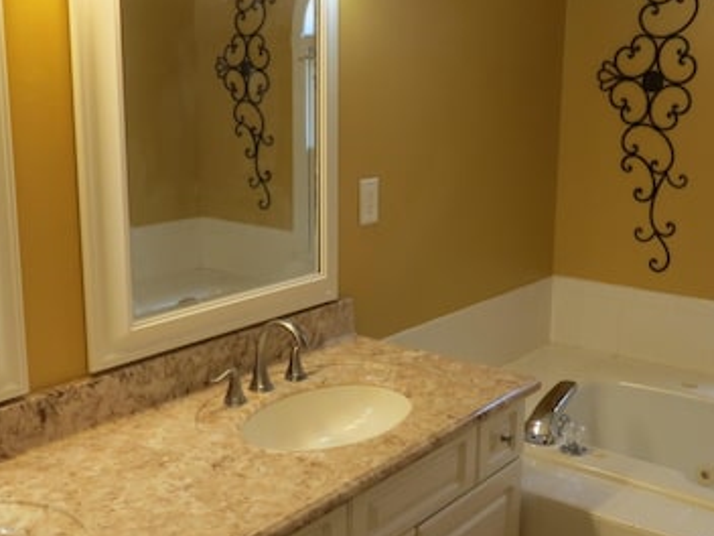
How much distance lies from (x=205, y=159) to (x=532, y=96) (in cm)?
153

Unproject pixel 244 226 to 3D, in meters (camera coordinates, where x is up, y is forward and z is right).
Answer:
(0.10, 2.15, -0.26)

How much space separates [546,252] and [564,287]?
161 millimetres

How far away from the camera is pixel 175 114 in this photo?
76.3 inches

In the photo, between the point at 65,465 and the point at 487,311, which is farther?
the point at 487,311

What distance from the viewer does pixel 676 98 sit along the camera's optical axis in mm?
3134

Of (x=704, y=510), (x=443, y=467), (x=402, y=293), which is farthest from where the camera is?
(x=402, y=293)

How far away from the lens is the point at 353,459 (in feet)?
5.51

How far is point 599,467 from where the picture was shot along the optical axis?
2441 mm

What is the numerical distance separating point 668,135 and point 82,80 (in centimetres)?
217

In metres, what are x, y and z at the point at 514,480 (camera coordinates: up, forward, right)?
(-0.51, 2.20, 0.38)

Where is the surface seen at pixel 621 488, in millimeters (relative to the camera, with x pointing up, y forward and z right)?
(-568, 2366, 683)

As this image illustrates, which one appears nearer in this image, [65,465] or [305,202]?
[65,465]

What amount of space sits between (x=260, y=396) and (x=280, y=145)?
627 millimetres

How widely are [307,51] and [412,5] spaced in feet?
1.52

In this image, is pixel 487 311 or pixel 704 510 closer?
pixel 704 510

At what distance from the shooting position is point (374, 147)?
250 cm

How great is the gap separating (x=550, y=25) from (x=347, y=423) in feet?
5.94

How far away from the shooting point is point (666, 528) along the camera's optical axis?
2.18 m

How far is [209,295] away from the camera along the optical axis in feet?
6.72

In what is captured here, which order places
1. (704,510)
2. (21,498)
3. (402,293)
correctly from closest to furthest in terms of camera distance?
(21,498) → (704,510) → (402,293)

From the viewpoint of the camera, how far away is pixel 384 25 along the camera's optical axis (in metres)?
2.47

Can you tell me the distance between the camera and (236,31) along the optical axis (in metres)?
2.07
